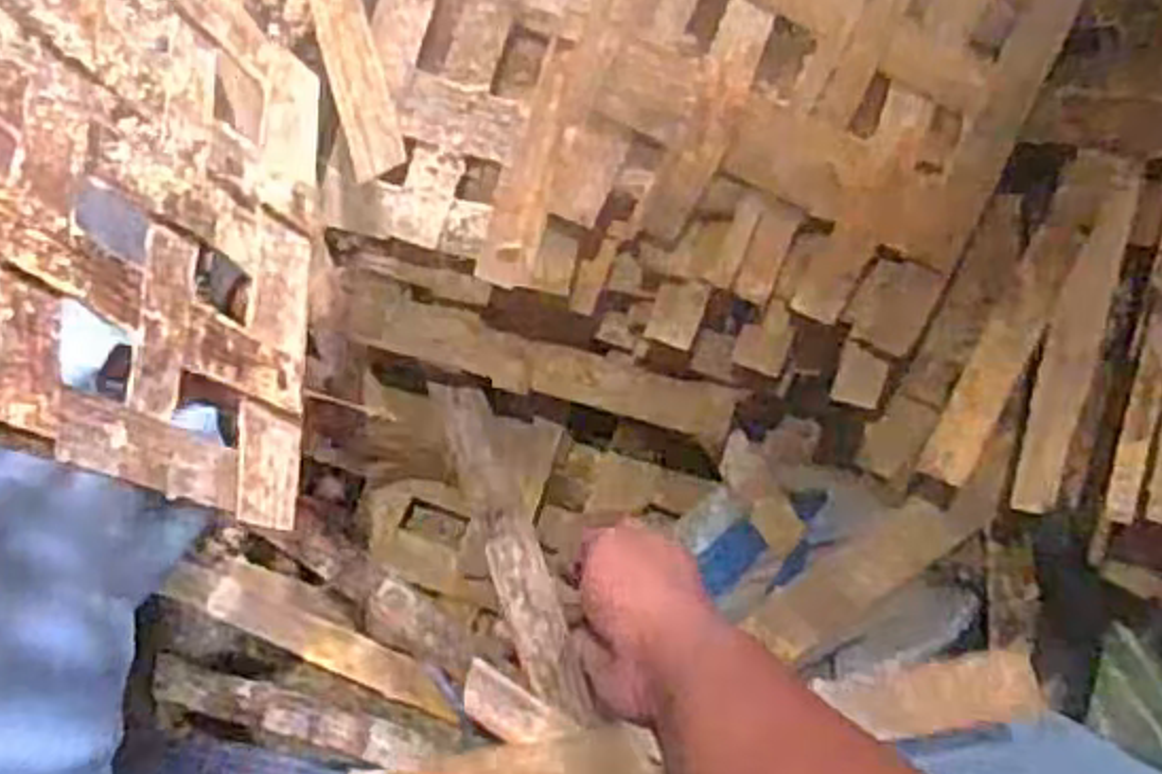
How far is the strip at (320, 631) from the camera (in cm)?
76.1
